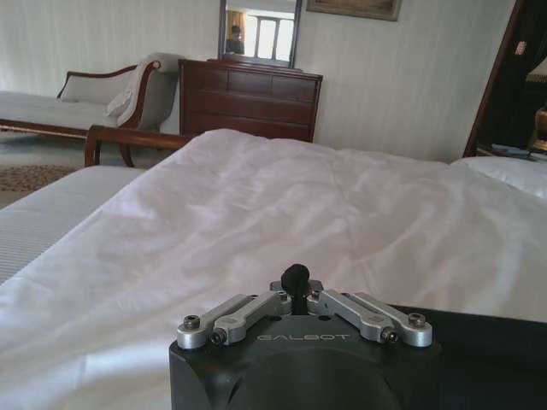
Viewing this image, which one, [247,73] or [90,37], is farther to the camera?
[90,37]

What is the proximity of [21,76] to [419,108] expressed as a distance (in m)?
3.81

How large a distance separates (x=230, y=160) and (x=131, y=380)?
0.80 metres

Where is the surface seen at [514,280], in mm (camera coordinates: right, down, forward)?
(400, 120, 559)

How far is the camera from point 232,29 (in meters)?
2.98

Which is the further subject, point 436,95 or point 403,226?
point 436,95

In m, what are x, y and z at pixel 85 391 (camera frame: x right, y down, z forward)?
(-0.160, 0.154, 0.283)

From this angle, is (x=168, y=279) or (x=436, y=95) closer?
(x=168, y=279)

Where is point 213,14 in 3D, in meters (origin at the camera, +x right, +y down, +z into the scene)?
(-0.545, -1.728, 2.970)

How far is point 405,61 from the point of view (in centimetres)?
308.3

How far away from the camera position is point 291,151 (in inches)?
46.77

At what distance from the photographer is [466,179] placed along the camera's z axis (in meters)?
1.15

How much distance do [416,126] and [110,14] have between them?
3.02m

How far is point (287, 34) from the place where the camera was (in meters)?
3.00

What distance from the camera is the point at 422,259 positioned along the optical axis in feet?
1.96

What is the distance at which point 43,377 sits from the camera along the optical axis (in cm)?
28.6

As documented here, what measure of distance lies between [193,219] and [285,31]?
2853 millimetres

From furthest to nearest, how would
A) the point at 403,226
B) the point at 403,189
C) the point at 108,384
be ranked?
the point at 403,189, the point at 403,226, the point at 108,384

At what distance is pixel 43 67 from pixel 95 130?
2.46 metres

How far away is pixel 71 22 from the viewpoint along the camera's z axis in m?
3.02

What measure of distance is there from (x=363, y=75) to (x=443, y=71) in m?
0.73

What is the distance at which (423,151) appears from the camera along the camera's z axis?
3.40m

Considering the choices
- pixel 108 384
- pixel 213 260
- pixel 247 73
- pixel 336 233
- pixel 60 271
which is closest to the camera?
pixel 108 384
